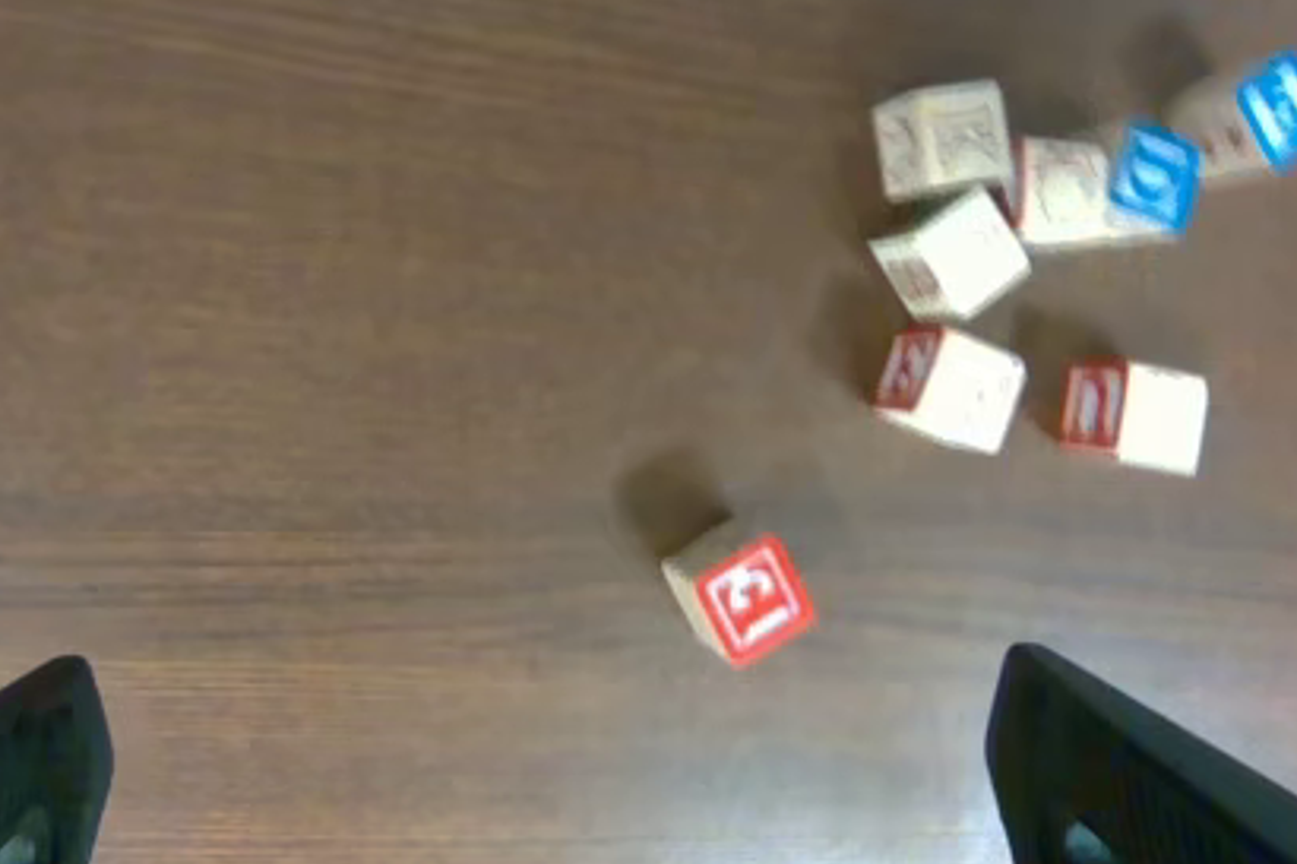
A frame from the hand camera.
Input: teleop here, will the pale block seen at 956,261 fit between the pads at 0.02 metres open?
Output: no
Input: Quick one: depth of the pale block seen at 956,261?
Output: around 0.320 metres
